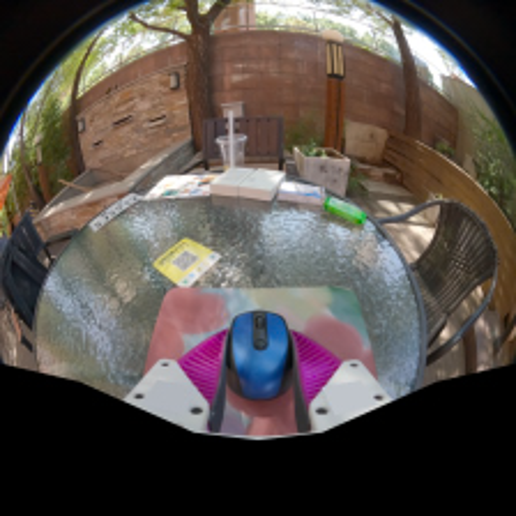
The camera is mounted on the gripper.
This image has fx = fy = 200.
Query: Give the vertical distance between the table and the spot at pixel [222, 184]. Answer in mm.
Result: Its height is 26 mm.
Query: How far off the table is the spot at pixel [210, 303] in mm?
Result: Its height is 0 mm.
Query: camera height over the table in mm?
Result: It's 213 mm up.
